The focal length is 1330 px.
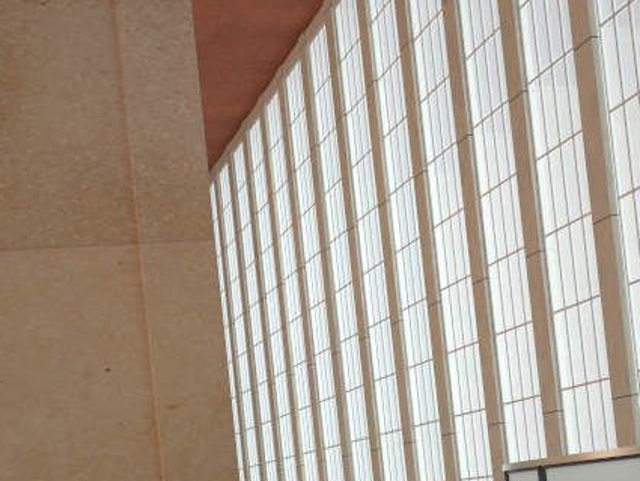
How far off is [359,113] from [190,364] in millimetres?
32530

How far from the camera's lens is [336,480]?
46.1 metres

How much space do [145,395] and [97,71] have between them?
2.34 m

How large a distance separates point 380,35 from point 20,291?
1217 inches

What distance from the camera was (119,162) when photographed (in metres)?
9.78

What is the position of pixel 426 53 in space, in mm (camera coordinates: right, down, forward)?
(2796, -4781, 35887)

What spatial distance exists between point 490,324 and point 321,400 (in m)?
16.3

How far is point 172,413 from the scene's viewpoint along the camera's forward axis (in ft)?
31.0

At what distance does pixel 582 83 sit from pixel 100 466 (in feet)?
64.5

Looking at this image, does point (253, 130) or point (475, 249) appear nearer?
point (475, 249)

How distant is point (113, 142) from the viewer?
32.2ft

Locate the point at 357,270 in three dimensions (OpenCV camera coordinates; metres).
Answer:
(1.18, 0.95, 42.07)

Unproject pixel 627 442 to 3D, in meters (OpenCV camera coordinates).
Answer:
(5.99, 3.89, 25.57)

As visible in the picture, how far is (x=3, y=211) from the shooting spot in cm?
949

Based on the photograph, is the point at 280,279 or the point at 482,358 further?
the point at 280,279

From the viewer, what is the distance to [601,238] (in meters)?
26.5

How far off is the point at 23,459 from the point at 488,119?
2411 centimetres

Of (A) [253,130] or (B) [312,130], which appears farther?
(A) [253,130]

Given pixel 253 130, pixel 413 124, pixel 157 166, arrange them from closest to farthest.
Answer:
pixel 157 166
pixel 413 124
pixel 253 130

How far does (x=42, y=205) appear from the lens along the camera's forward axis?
957 cm

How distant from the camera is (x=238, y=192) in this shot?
58.6 metres

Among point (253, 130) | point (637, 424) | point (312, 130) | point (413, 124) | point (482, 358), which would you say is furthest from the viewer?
point (253, 130)

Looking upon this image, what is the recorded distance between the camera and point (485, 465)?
32838mm
